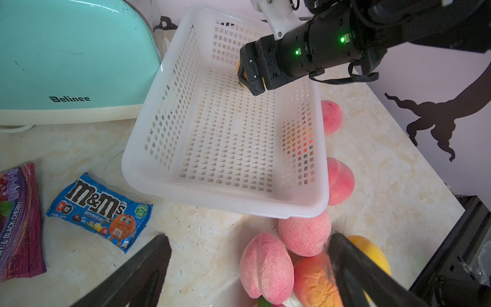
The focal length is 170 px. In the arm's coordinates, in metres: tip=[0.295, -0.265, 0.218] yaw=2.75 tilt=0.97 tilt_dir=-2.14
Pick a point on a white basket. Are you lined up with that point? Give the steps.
White basket: at (220, 147)
Going straight down, the gripper lands at: (215, 243)
Gap right in the picture ≈ -0.004 m
Gap up in the picture ≈ 0.152 m
Picture right, in the arm's axes = (cos(yaw), sin(yaw)) = (cos(2.75), sin(2.75)) = (-0.924, 0.382)
Picture up, in the arm's axes = (-sin(yaw), cos(yaw)) = (-0.382, -0.924)
Move = gap right * picture right + gap up * picture up = -0.004 * (-0.924, 0.382) + 0.152 * (-0.382, -0.924) = (-0.054, -0.142) m
New position = tip + move = (0.295, -0.265) + (-0.054, -0.142) = (0.241, -0.407) m
Distance to move = sqrt((-0.054)^2 + (-0.142)^2) = 0.152 m
Lined up (within 0.02 m)? 0.152 >= 0.02, so no
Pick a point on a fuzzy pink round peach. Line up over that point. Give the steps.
Fuzzy pink round peach: at (266, 265)
Going straight down, the gripper lands at: (215, 243)
Gap right in the picture ≈ 0.061 m
Gap up in the picture ≈ -0.024 m
Picture right, in the arm's axes = (cos(yaw), sin(yaw)) = (cos(2.75), sin(2.75)) = (-0.924, 0.382)
Picture up, in the arm's axes = (-sin(yaw), cos(yaw)) = (-0.382, -0.924)
Move = gap right * picture right + gap up * picture up = 0.061 * (-0.924, 0.382) + (-0.024) * (-0.382, -0.924) = (-0.047, 0.045) m
New position = tip + move = (0.295, -0.265) + (-0.047, 0.045) = (0.248, -0.220) m
Distance to move = sqrt((-0.047)^2 + 0.045^2) = 0.065 m
Lined up before the move (within 0.02 m)? 0.065 >= 0.02, so no
